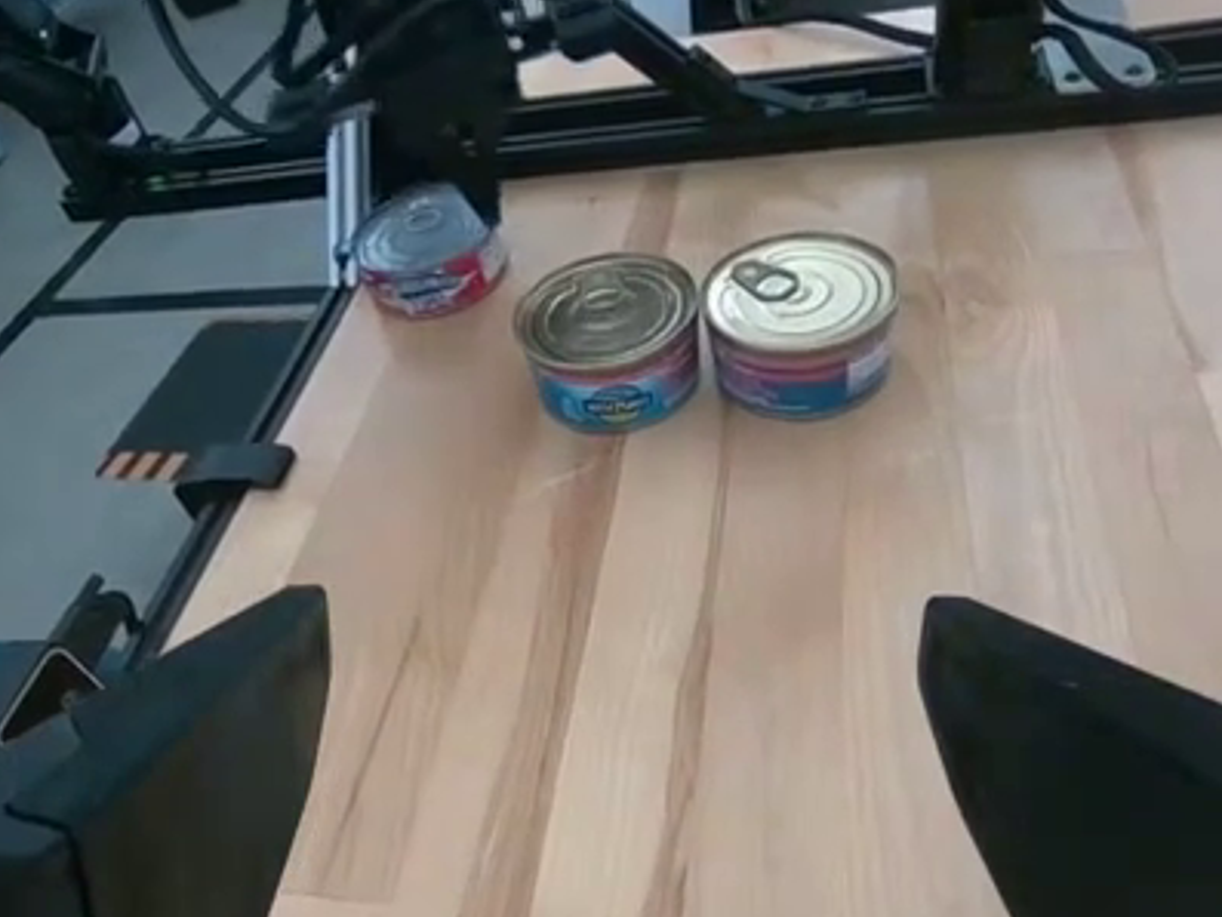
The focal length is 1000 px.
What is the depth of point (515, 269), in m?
0.57
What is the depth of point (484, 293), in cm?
56.1
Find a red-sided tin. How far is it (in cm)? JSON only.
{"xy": [432, 260], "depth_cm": 53.7}
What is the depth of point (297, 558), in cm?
44.2
